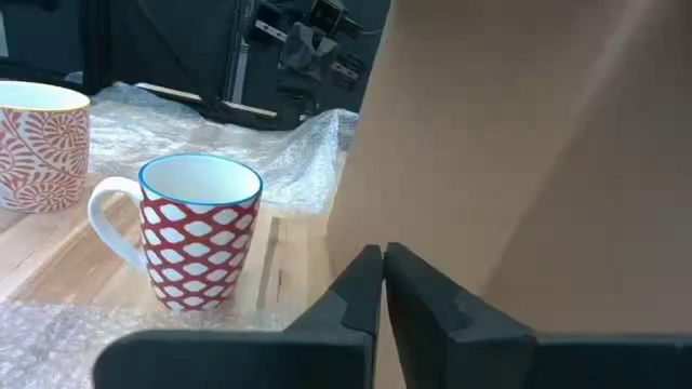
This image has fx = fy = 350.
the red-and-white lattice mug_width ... 110 mm.
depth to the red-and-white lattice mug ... 229 mm.
